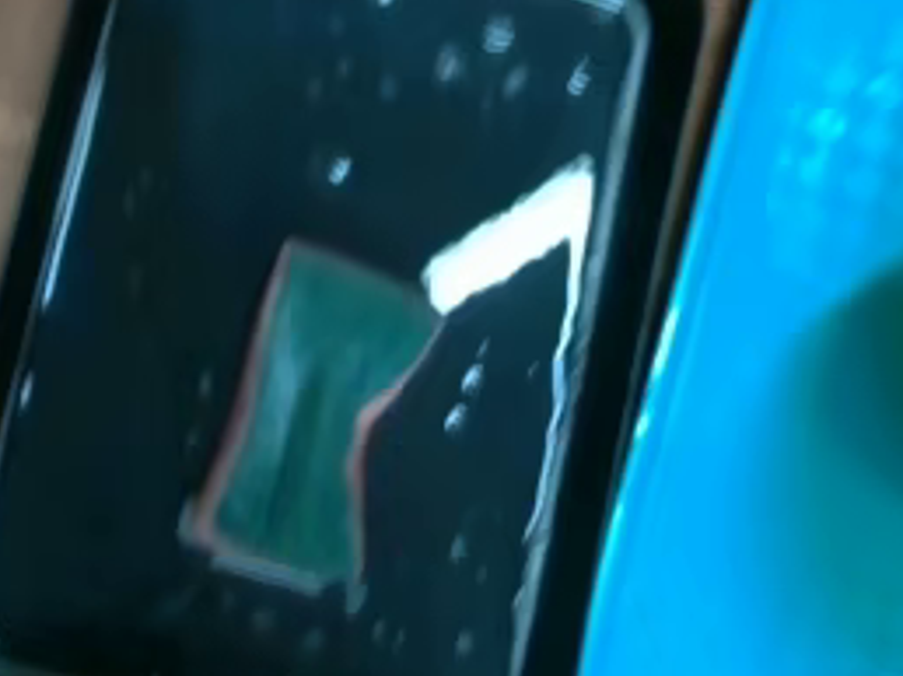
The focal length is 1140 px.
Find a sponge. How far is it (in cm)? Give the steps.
Position in the image: (302, 404)
Opposite edges: (257, 571), (369, 268)
Size in the image = √((369 − 257)² + (571 − 268)²) = 323 px
True size ≈ 10.0 cm
Depth = focal length × true size ÷ size in the image = 1140 × 10.0 ÷ 323 = 35.3 cm
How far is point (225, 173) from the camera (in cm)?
35.8
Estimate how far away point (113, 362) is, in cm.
34.8
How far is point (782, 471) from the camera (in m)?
0.387
